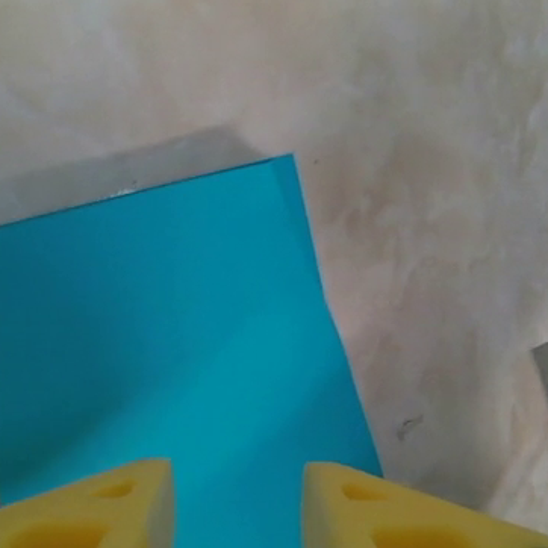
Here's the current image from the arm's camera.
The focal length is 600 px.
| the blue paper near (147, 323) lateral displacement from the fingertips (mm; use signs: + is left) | 19 |
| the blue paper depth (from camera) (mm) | 123 |
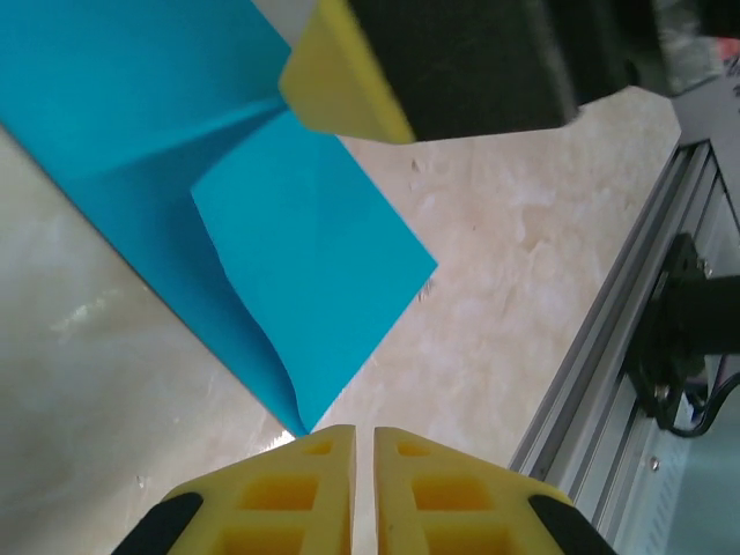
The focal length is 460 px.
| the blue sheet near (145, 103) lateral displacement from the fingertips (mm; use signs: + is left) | 68 |
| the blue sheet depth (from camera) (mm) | 139 |
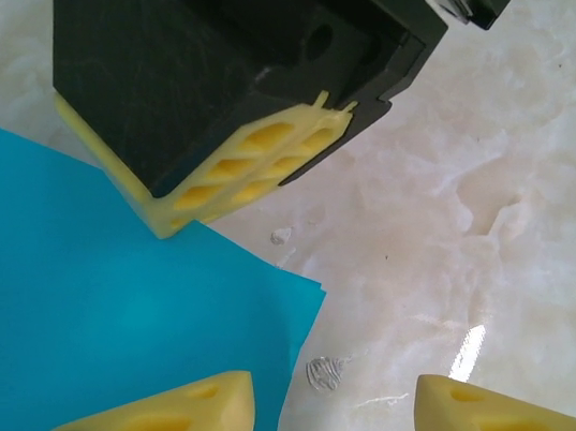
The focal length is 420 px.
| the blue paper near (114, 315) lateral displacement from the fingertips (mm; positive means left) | 81 |
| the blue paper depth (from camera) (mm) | 153 |
